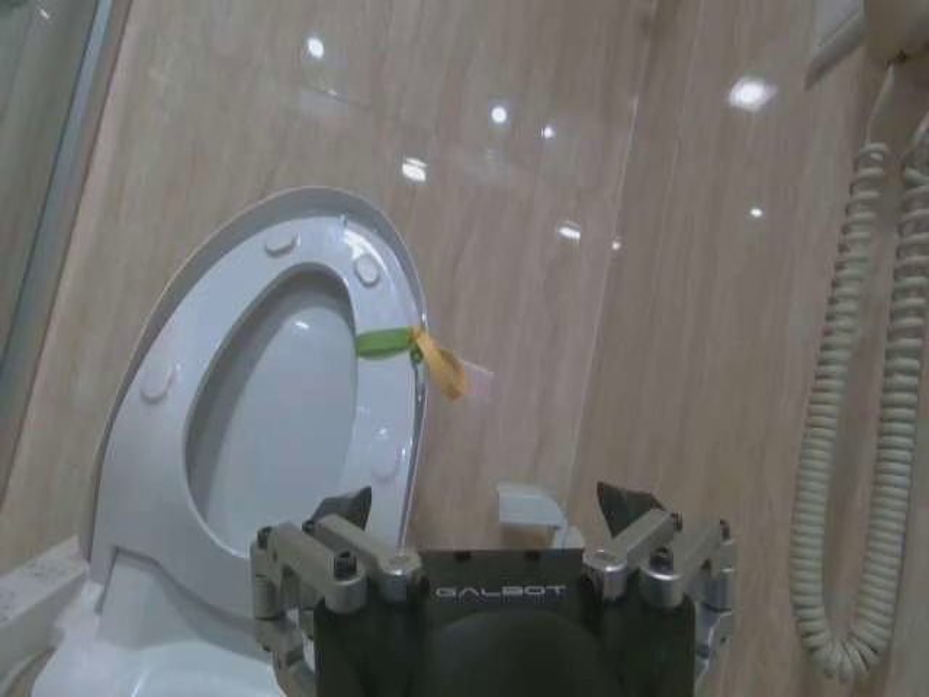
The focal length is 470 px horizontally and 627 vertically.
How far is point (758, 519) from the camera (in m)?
0.42
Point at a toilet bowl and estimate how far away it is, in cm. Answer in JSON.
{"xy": [250, 414], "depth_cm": 65.4}
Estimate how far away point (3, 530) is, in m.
0.89
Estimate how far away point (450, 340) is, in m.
0.97
